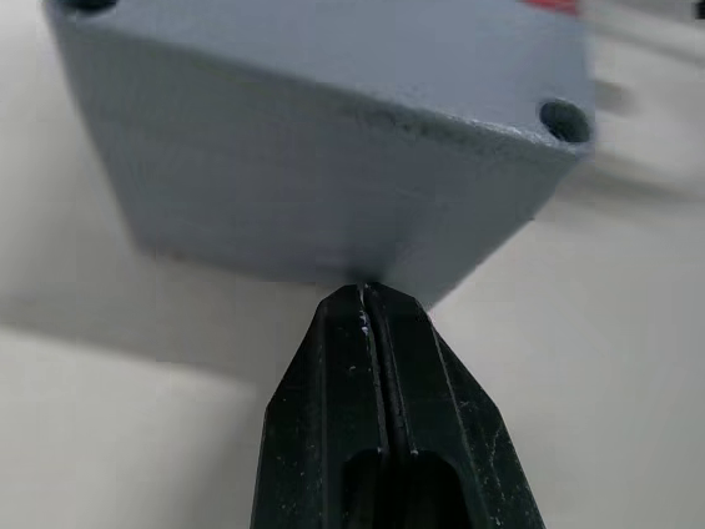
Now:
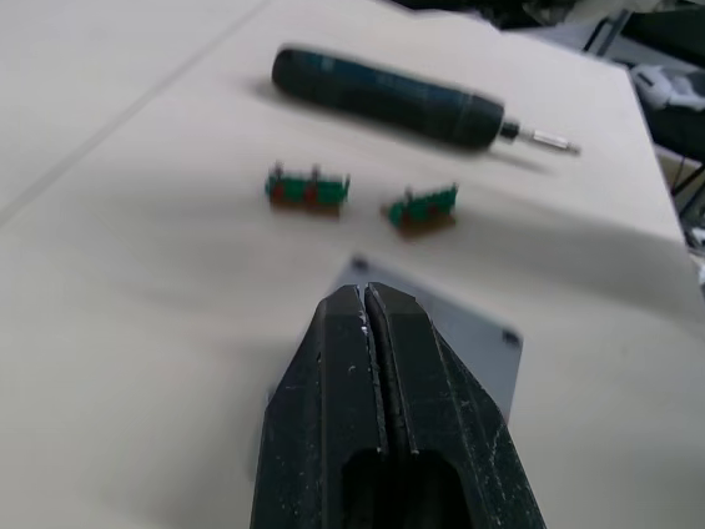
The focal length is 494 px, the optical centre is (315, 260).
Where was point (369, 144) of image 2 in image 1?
out of view
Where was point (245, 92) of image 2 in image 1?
out of view
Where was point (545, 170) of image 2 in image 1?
out of view
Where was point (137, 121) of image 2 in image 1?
out of view
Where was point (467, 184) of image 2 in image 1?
out of view
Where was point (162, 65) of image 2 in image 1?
out of view
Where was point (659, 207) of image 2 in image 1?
out of view
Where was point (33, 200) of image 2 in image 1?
out of view
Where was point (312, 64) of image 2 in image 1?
out of view
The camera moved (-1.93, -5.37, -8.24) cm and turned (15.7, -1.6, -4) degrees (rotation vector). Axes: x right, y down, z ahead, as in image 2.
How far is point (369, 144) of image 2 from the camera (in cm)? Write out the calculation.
Match in image 1: out of view, so can't triangulate
Depth by eye ≈ 36.2 cm
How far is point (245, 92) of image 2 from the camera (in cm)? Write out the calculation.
Match in image 1: out of view, so can't triangulate
Depth by eye ≈ 38.3 cm
